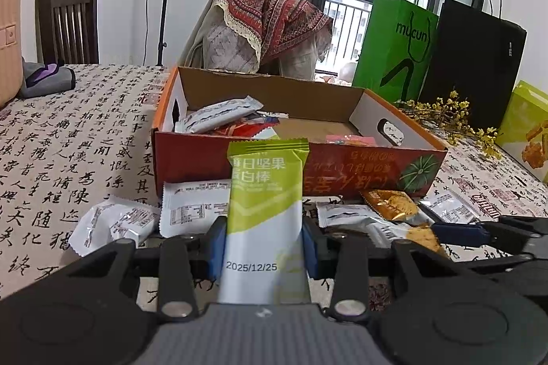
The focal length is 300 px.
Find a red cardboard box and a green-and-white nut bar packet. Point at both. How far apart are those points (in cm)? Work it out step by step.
Red cardboard box: at (346, 163), depth ≈ 27.9 cm
Green-and-white nut bar packet: at (265, 202), depth ≈ 14.6 cm
Offset in the image plane ≈ 8.0 cm
Depth offset = 27.9 − 14.6 = 13.3 cm
Straight-line distance = √(offset in the image plane² + depth offset²) = √(8.0² + 13.3²) = 15.5 cm
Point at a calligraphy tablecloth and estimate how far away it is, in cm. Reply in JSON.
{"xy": [29, 163], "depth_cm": 25.9}
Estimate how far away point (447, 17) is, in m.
0.589
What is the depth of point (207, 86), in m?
0.439
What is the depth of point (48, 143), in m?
0.299
